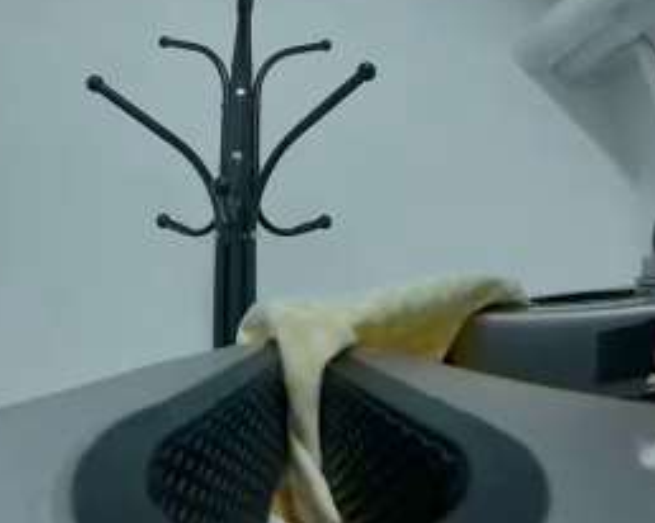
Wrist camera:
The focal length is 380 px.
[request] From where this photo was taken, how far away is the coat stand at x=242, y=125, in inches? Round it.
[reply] 18 inches
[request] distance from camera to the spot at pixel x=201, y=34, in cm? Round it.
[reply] 86 centimeters
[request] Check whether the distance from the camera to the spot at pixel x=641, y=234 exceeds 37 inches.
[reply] Yes
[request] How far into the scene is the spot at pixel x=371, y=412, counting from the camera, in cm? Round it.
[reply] 9 centimeters
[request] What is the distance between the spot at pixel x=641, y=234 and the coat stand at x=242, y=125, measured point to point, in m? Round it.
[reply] 1.53 meters
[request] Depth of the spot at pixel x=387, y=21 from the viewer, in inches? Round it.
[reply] 41 inches
